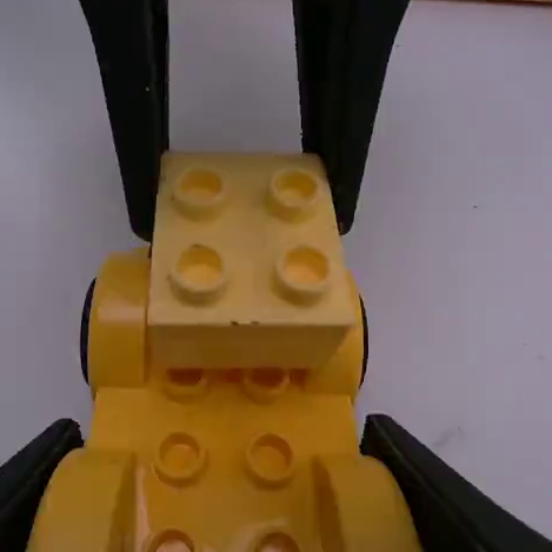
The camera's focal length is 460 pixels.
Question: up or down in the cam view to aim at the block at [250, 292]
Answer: up

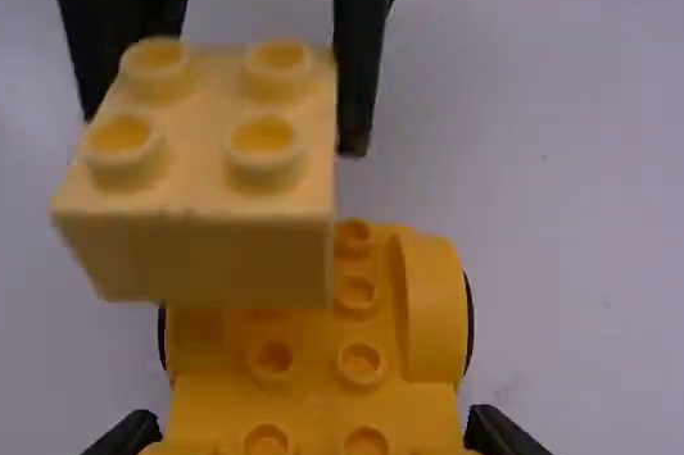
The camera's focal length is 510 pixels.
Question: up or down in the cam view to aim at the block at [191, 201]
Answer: up

